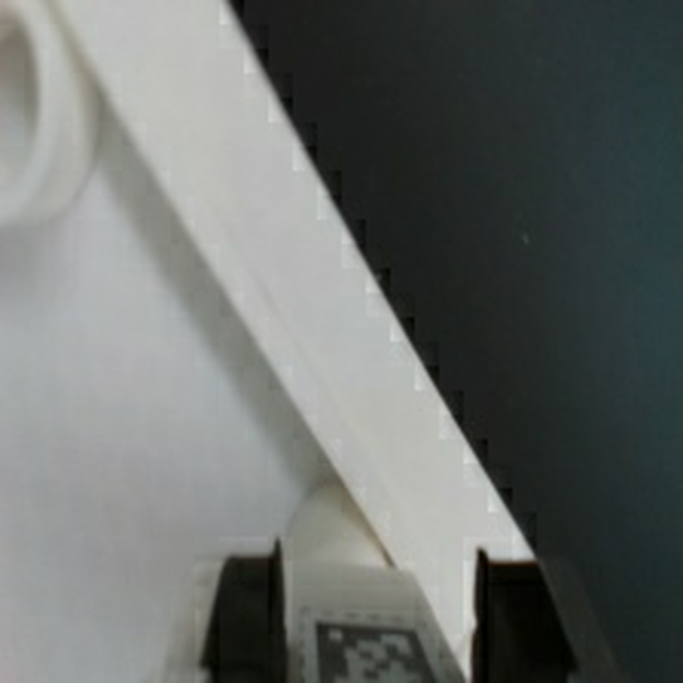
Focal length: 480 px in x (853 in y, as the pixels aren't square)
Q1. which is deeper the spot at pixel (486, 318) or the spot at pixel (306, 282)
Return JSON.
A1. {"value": "spot at pixel (486, 318)"}

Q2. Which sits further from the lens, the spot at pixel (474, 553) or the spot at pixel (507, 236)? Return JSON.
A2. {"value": "spot at pixel (507, 236)"}

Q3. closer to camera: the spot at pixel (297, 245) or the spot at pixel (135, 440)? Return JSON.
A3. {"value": "spot at pixel (297, 245)"}

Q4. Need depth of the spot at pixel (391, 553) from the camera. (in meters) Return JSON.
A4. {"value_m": 0.133}

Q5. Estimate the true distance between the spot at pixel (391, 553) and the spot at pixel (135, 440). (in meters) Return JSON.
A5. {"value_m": 0.079}

